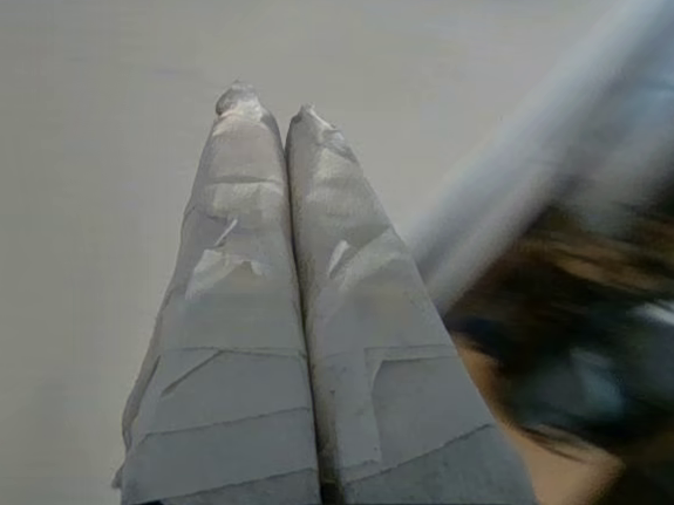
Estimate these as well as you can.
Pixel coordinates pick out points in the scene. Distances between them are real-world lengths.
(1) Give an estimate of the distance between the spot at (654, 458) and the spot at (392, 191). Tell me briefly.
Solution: Somewhere around 31.7 inches.
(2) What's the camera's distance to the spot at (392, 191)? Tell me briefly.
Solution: 23.7 inches.
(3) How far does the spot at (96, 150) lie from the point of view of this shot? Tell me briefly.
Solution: 23.0 inches or so.
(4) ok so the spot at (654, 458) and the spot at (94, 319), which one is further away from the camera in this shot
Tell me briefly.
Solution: I think the spot at (654, 458).
